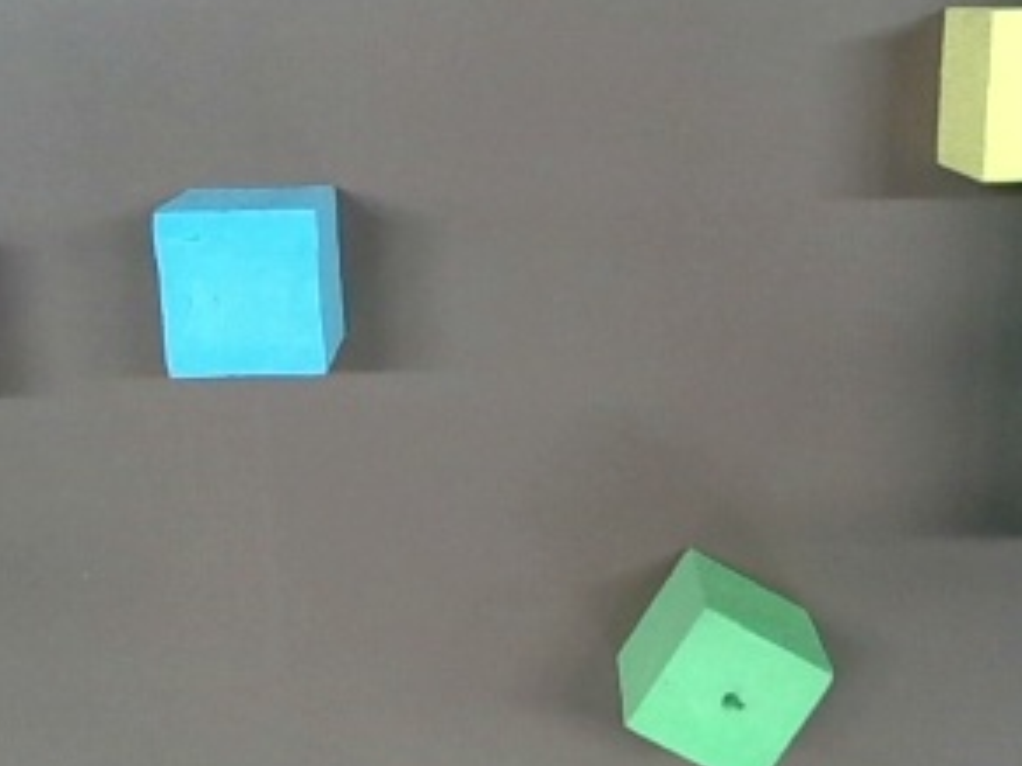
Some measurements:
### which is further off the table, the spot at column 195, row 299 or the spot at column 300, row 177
spot at column 195, row 299

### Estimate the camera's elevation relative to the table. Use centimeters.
53.8

